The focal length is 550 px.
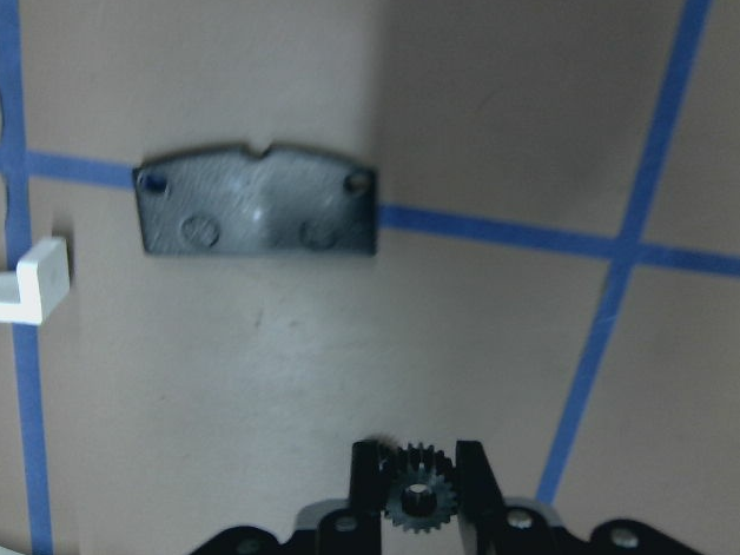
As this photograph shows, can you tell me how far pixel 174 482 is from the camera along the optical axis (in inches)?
10.16

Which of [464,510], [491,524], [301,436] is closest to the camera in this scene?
[491,524]

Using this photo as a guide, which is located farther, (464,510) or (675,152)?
(675,152)

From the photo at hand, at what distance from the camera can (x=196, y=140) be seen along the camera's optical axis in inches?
8.00

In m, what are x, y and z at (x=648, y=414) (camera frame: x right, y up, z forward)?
(0.131, -0.064, 0.256)

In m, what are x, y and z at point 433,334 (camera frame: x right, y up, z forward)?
(0.027, -0.024, 0.236)

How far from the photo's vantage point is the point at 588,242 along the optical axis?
224mm

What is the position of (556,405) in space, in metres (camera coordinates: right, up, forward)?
(0.086, -0.059, 0.252)

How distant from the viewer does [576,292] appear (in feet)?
0.761

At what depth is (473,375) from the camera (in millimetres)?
244

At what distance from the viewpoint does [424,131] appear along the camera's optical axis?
8.09 inches

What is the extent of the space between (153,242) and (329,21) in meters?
0.102

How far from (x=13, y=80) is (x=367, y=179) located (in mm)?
130

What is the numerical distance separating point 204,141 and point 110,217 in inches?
1.90

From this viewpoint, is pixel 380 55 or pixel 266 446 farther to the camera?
pixel 266 446

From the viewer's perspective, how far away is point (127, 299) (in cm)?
22.4

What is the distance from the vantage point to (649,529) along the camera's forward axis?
0.348ft

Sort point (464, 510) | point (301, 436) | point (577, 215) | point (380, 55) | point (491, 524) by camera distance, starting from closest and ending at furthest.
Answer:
point (491, 524)
point (464, 510)
point (380, 55)
point (577, 215)
point (301, 436)

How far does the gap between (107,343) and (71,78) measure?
0.345ft

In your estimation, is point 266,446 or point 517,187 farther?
point 266,446

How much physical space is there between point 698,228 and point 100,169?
23.8 centimetres

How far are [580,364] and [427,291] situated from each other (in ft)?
0.261

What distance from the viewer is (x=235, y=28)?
19.1 cm
